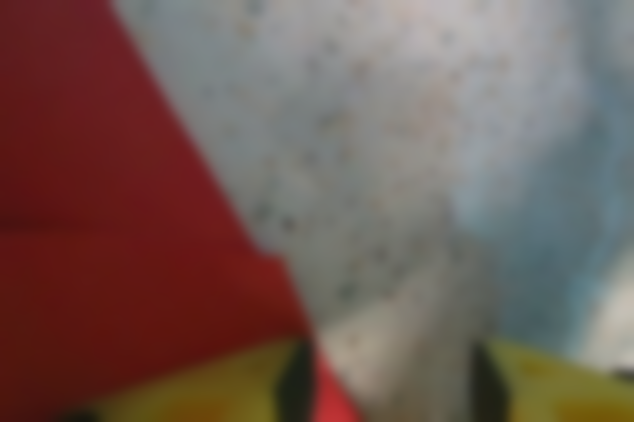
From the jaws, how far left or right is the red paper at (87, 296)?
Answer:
My estimate is 4.0 cm left.
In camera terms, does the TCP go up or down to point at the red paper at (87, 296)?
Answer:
Up in the wrist-cam view.
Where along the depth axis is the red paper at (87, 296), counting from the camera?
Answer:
I'd estimate 6.5 cm.
